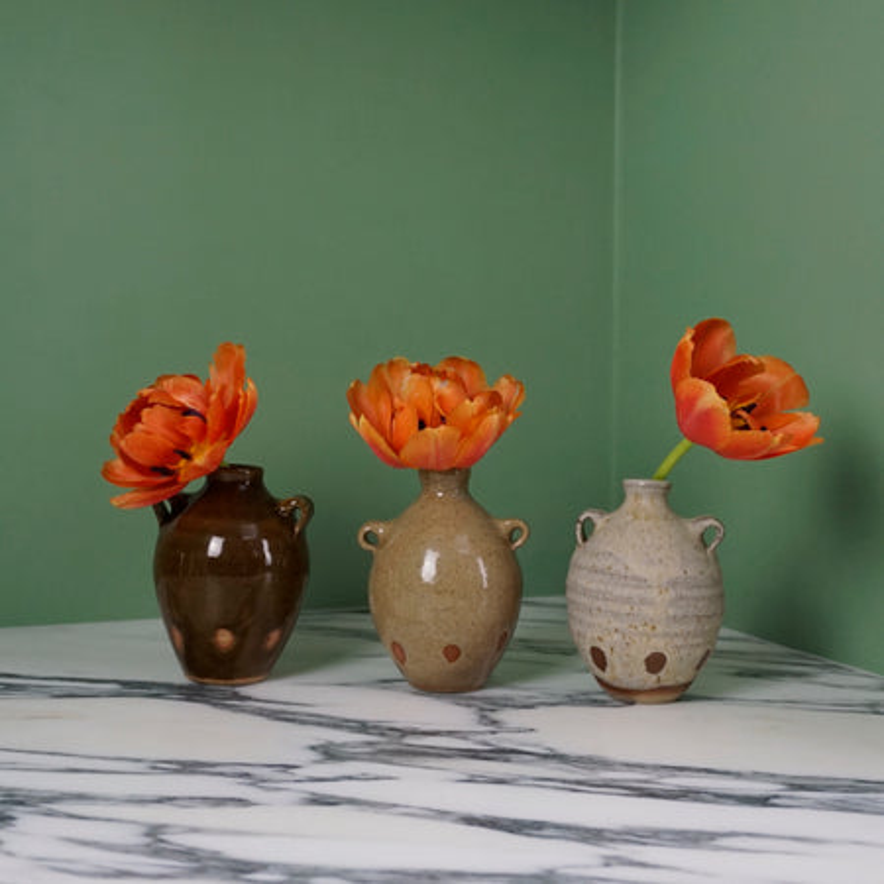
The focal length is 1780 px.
How much distance separates the camera from the vase at (444, 584) (cm)? A rough figure will do. Digits only.

88

What's the z-distance of the white ceramic vase at (645, 594) from the camera (cm)? A rough figure will do. Digits only.

86

So how far is the dark brown vase at (230, 574) from the white ceramic vase at (645, 594) (cm)? A rough figure will do. Digits only.

21

